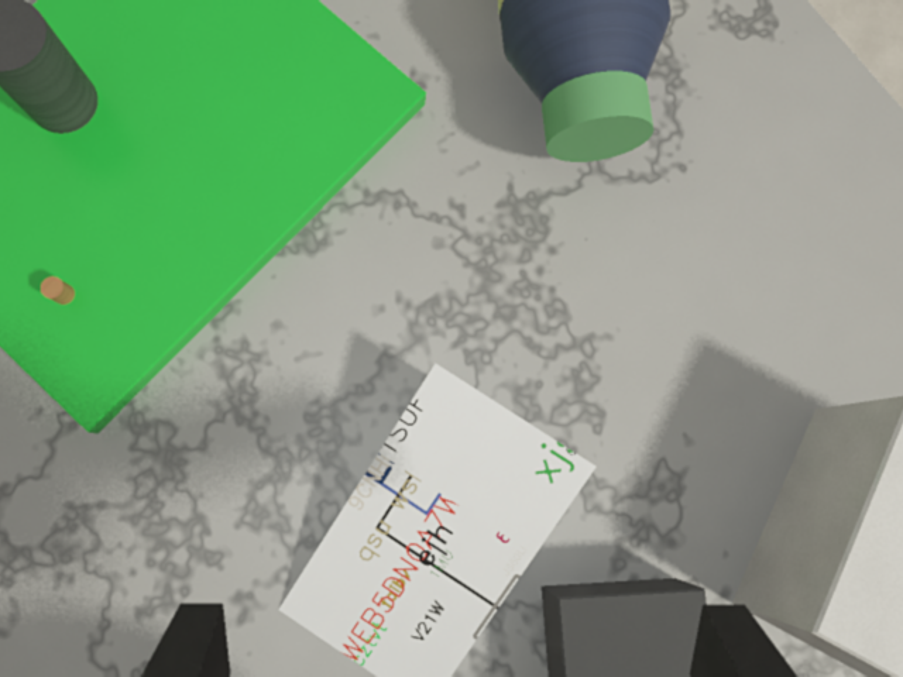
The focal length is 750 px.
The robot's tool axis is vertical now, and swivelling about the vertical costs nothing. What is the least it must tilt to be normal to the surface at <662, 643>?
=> Approx. 0 deg
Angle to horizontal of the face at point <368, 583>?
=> Approx. 18 deg
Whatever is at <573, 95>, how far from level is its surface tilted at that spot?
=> Approx. 39 deg
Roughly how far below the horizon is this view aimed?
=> Approx. 78 deg
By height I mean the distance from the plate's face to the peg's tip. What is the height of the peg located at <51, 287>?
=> Approx. 0.008 metres
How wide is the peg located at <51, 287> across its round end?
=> Approx. 0.006 metres
